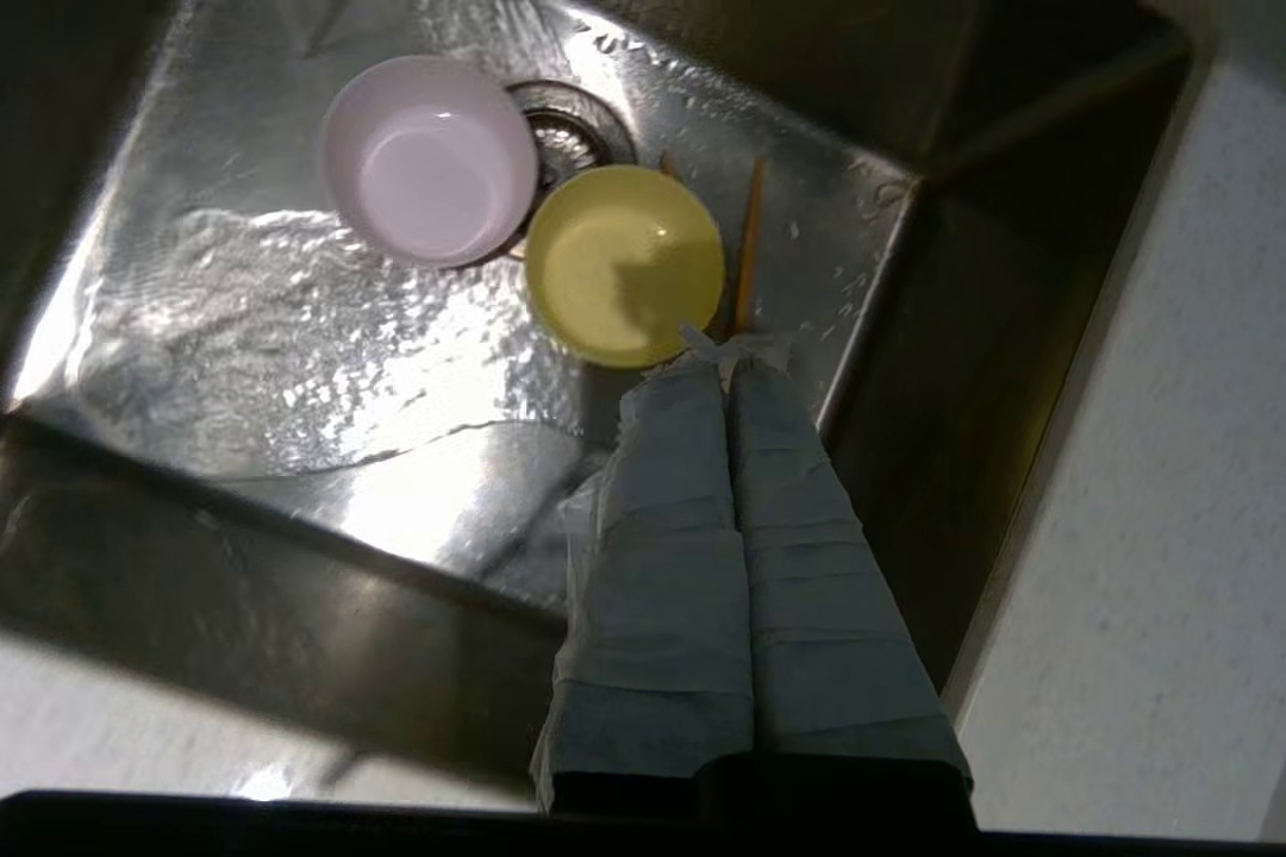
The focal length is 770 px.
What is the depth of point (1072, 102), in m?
0.395
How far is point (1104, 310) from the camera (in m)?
0.328
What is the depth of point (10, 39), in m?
0.363
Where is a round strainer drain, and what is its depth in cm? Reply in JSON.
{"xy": [574, 123], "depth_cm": 49.5}
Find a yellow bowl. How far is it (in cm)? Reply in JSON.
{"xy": [622, 245], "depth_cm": 49.5}
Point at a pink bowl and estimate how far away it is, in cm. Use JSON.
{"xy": [431, 168], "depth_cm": 47.6}
